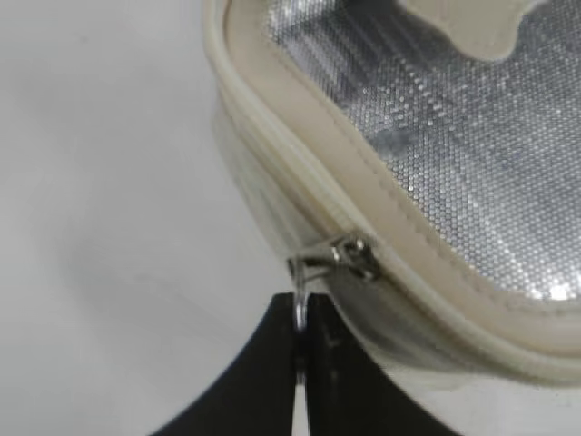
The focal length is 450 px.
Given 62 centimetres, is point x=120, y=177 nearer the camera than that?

yes

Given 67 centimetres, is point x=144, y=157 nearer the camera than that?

yes

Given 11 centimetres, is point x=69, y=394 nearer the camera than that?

no

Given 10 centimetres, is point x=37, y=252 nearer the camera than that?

no

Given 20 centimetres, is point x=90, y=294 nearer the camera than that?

no

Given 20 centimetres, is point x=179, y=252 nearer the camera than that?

no

